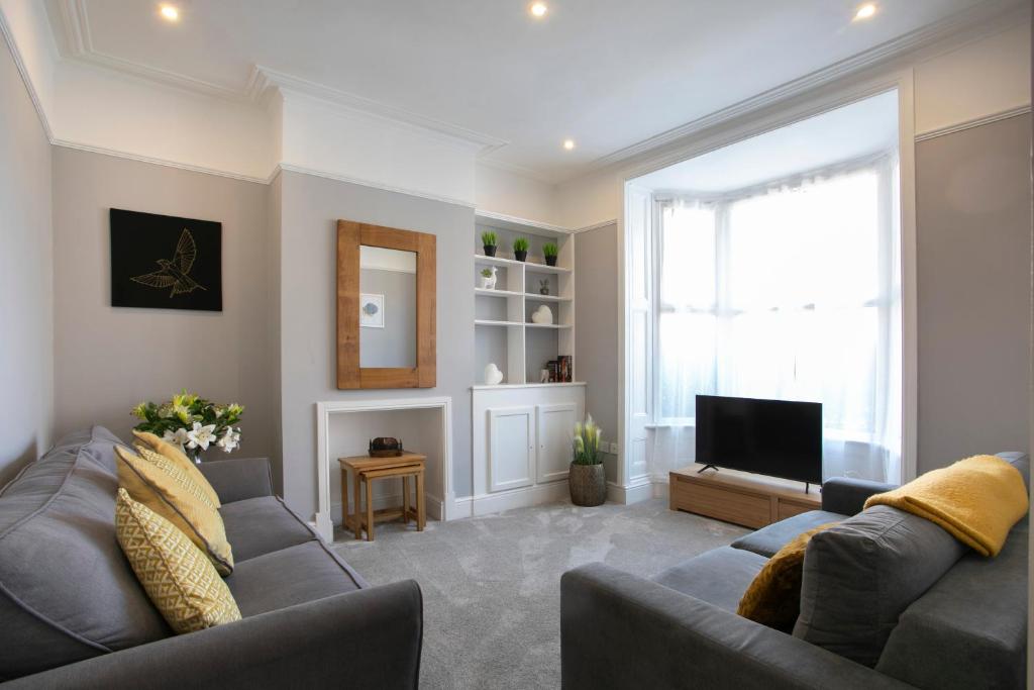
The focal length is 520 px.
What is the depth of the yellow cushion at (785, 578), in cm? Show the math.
Opposite edges: (822, 524), (782, 632)
Actual size ≈ 27.7 cm
Size in pixels = √((822 − 782)² + (632 − 524)²) = 115 px
Depth = focal length × actual size ÷ size in pixels = 520 × 27.7 ÷ 115 = 125.3 cm
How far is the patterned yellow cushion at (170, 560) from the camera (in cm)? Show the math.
Opposite edges: (119, 487), (215, 626)
Actual size ≈ 39.1 cm
Size in pixels = √((215 − 119)² + (626 − 487)²) = 169 px
Depth = focal length × actual size ÷ size in pixels = 520 × 39.1 ÷ 169 = 120.3 cm
